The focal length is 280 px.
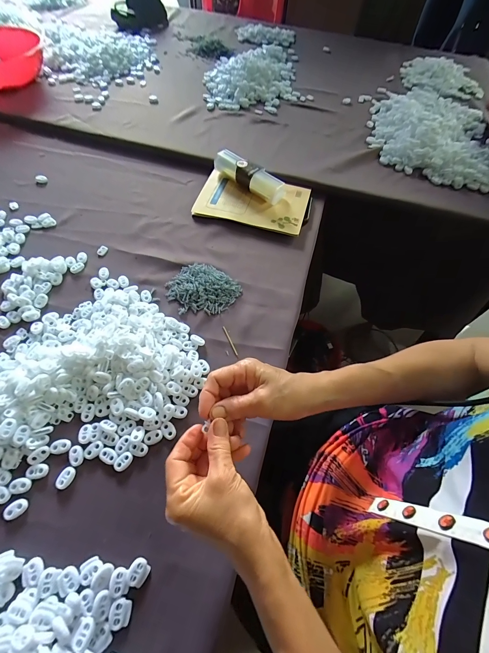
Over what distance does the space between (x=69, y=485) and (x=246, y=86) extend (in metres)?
0.954

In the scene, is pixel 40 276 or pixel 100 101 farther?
pixel 100 101

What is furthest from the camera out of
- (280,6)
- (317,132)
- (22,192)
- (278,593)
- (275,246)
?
(280,6)

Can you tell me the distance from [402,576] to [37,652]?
12.37 inches

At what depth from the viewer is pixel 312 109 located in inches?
29.18

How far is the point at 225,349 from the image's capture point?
40.6 cm

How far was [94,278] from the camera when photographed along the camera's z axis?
1.483ft

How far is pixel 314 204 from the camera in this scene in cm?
57.2

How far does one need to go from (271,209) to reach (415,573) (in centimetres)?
52.9

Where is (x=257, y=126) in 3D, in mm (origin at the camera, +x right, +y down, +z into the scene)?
(31, -486, 679)

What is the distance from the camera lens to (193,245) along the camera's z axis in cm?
50.4

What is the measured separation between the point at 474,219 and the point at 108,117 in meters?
0.855

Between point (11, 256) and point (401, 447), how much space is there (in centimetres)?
64.7

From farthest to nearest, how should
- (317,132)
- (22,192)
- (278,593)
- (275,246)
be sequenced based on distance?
(317,132) > (22,192) > (275,246) > (278,593)

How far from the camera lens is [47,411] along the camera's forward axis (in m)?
0.346

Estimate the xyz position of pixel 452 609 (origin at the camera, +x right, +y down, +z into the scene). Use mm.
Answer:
(122, 165, 163)

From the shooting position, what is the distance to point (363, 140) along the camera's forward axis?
657mm

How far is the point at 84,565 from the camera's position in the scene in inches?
11.09

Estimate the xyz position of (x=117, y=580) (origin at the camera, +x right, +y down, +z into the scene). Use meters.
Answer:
(-0.125, 0.249, 0.274)

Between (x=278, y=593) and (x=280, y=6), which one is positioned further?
(x=280, y=6)

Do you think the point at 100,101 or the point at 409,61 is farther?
the point at 409,61

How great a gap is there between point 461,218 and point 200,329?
55.0 centimetres

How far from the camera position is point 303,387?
273 millimetres
